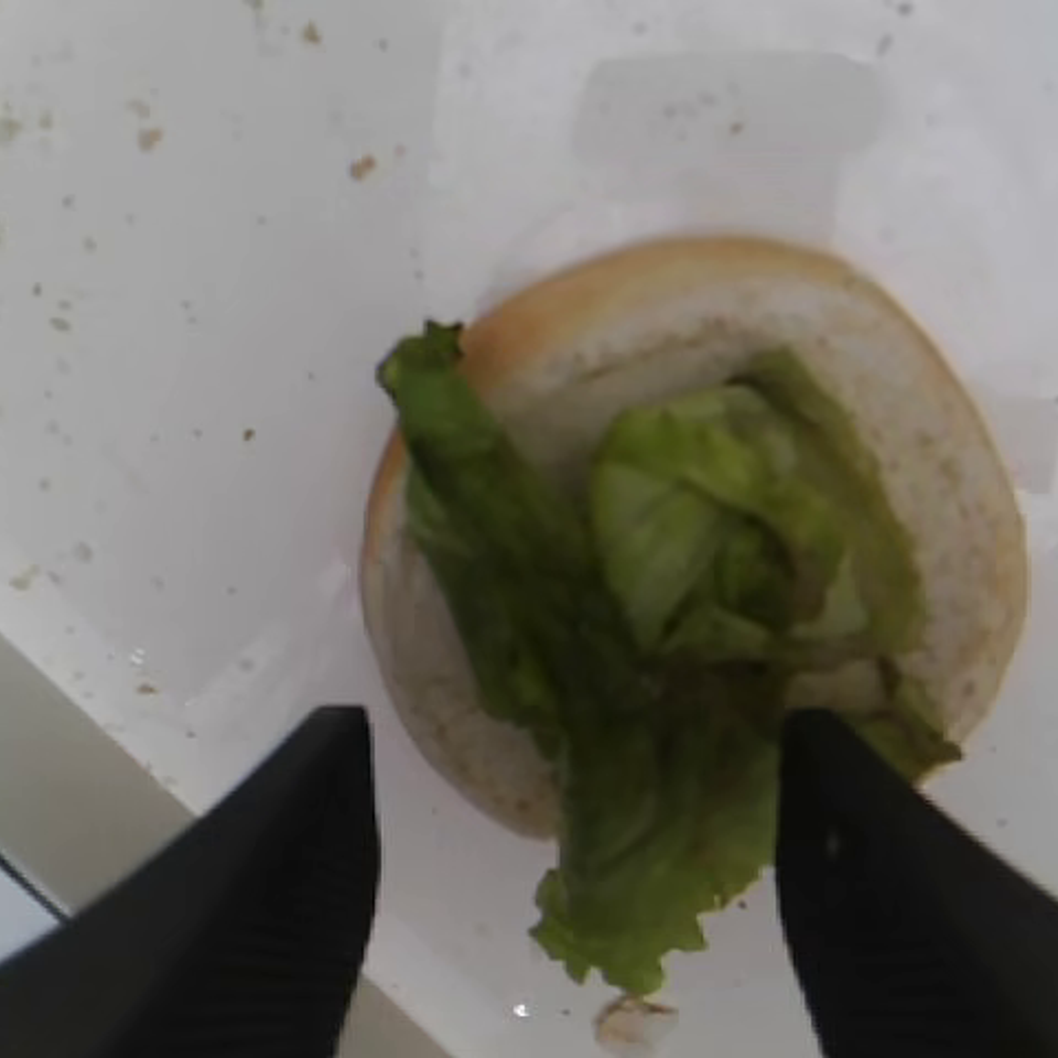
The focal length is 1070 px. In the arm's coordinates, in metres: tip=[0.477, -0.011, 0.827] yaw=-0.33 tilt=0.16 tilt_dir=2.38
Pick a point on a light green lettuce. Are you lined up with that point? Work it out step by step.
Light green lettuce: pixel (684, 640)
Going straight down, the gripper lands at: (587, 754)
Error right in the picture ≈ 0.011 m
Error up in the picture ≈ 0.012 m
Picture right, in the arm's axes = (cos(yaw), sin(yaw)) = (cos(-0.33), sin(-0.33)) = (0.946, -0.324)
Picture up, in the arm's axes = (-sin(yaw), cos(yaw)) = (0.324, 0.946)
Move = error right × picture right + error up × picture up = 0.011 × (0.946, -0.324) + 0.012 × (0.324, 0.946) = (0.014, 0.008) m
Goal = tip + move = (0.477, -0.011) + (0.014, 0.008) = (0.491, -0.003) m
Length of the move = √(0.014² + 0.008²) = 0.016 m
Lined up (within 0.02 m)? 0.016 < 0.02, so yes
